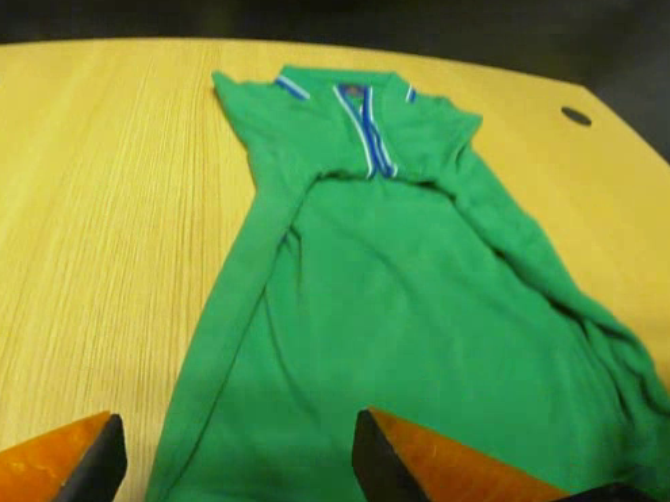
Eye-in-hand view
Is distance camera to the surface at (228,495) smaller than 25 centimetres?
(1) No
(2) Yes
2

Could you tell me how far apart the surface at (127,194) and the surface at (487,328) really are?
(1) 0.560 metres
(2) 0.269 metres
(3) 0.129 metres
2

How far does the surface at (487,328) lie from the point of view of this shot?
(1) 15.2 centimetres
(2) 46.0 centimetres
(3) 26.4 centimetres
3

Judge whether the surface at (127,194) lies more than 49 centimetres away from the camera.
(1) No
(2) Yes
1

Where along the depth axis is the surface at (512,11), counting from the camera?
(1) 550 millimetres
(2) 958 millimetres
1

